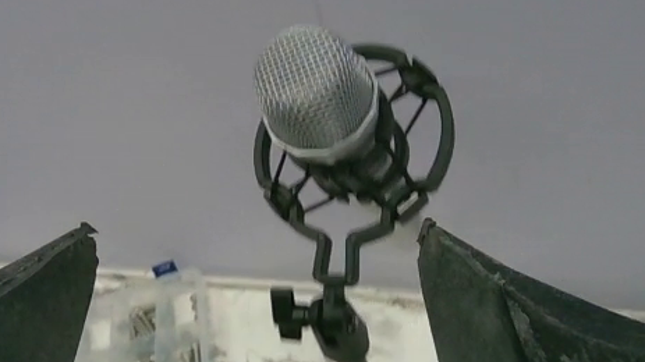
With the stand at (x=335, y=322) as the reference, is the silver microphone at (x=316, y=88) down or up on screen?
up

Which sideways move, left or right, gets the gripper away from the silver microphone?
left

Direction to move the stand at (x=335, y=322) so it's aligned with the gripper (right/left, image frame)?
left

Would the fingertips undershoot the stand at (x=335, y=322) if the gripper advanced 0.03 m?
no

